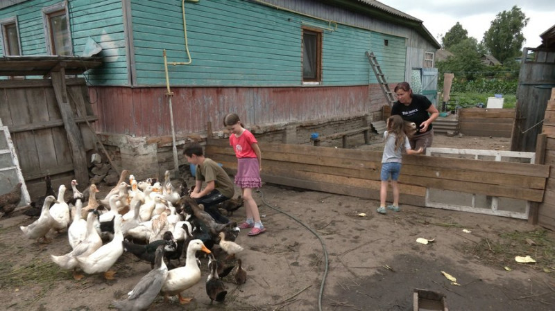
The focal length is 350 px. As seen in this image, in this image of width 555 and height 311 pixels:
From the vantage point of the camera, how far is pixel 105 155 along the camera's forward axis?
7922 mm

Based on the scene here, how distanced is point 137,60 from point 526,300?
7602mm

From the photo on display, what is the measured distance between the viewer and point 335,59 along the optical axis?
13797 millimetres

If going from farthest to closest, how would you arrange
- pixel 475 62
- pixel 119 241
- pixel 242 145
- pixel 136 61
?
pixel 475 62 → pixel 136 61 → pixel 242 145 → pixel 119 241

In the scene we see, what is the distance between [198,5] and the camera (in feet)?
28.2

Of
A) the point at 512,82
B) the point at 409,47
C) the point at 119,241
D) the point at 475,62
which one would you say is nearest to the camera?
the point at 119,241

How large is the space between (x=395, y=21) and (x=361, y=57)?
3800 millimetres

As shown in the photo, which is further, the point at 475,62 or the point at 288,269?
the point at 475,62

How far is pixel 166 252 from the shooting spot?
379 cm

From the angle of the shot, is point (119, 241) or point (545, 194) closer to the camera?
point (119, 241)

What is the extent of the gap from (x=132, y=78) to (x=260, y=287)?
5566mm

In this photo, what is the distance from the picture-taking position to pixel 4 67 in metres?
6.26

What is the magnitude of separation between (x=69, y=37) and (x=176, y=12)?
9.46 feet

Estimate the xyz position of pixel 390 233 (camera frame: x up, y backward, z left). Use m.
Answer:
(-1.15, -5.12, -1.67)

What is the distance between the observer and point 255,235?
5.12 m

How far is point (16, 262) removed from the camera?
4.41 meters

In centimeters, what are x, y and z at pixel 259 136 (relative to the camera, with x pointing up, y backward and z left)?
(60, -1100, 58)

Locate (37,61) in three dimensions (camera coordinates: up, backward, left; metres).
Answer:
(1.79, -6.56, 4.55)

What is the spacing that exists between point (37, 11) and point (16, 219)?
6.34 meters

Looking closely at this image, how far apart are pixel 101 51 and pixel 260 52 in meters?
4.50

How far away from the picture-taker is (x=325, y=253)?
443 cm

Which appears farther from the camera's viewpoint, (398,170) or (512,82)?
(512,82)

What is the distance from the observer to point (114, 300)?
11.0 ft
